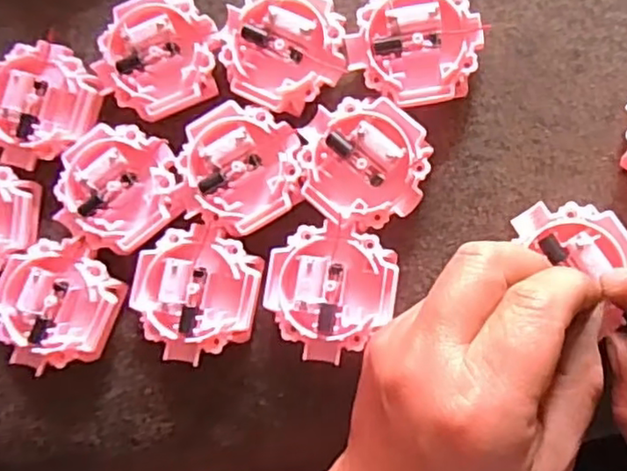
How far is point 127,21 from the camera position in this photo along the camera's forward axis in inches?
11.24

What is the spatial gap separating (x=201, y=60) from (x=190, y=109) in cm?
2.3

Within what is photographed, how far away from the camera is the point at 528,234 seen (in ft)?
0.785

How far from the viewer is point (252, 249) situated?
272mm

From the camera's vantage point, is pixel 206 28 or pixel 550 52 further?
pixel 206 28

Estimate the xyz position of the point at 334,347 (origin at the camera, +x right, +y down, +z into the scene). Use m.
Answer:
(0.010, 0.044, 0.257)

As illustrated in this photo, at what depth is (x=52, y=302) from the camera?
0.291 meters

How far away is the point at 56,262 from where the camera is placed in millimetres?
295

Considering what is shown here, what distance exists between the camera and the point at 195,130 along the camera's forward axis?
278 millimetres

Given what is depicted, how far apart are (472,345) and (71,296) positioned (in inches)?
7.12

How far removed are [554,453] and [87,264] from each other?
0.665 ft

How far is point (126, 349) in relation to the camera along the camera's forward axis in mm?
297

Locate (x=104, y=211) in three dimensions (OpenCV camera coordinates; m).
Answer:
(-0.086, -0.011, 0.288)

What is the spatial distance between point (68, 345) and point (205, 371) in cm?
5.7

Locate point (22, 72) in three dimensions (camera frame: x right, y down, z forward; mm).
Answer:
(-126, -73, 301)

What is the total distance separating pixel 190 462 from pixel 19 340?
0.090 m

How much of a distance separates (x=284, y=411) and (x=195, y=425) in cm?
4.1

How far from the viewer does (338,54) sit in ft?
0.865

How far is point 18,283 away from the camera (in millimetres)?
295
